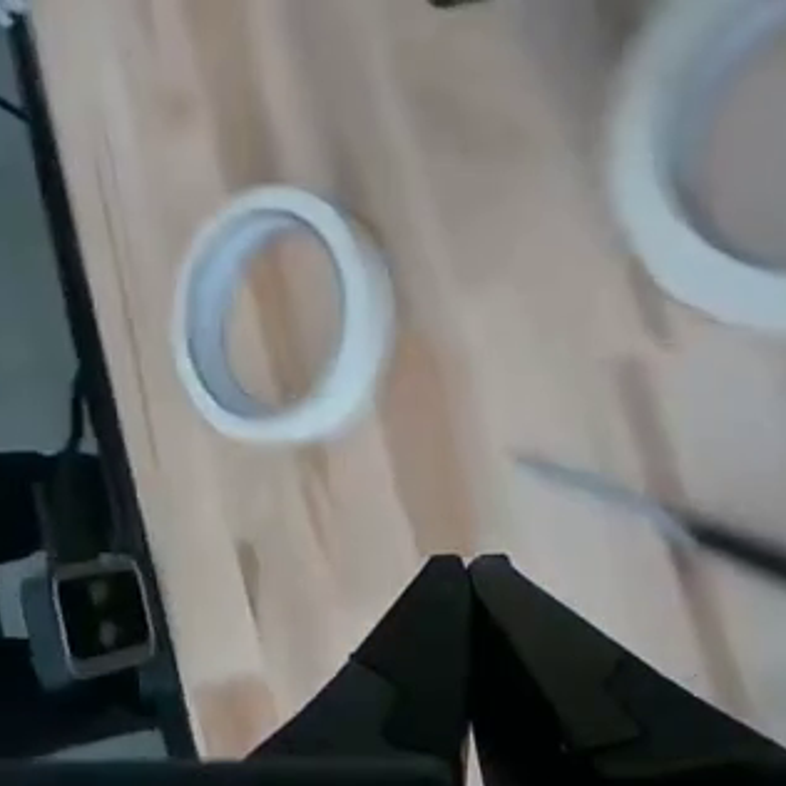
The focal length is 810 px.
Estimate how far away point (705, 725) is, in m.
0.06
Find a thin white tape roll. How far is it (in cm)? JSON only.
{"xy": [272, 212], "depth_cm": 31.7}
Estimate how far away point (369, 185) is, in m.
0.31
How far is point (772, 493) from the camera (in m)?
0.24
